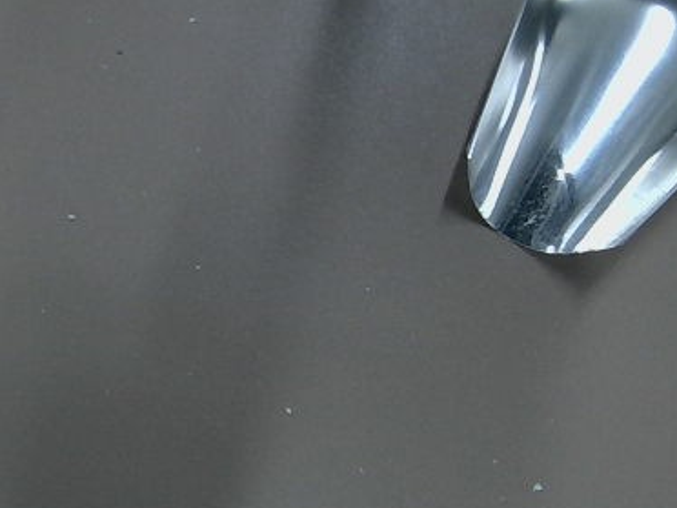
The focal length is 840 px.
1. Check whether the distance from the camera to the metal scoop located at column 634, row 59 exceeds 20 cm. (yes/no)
Yes
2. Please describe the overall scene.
A shiny, curved metal piece resembling a scoop extends into view from the upper right. Beneath it is a plain, dark grey-brown surface with a few small pale specks scattered across it. Soft shadows fall over the surface, and the rest of it appears empty.
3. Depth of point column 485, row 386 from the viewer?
Roughly 34.6 cm
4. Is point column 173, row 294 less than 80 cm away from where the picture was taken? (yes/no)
Yes
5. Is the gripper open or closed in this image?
It cannot be determined, because no pair of gripper fingers or jaws is clearly visible.
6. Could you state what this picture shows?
The picture shows a shiny, curved metal object resembling a scoop above a plain grey-brown surface dotted with small specks.
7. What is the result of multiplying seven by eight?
Fifty-six.
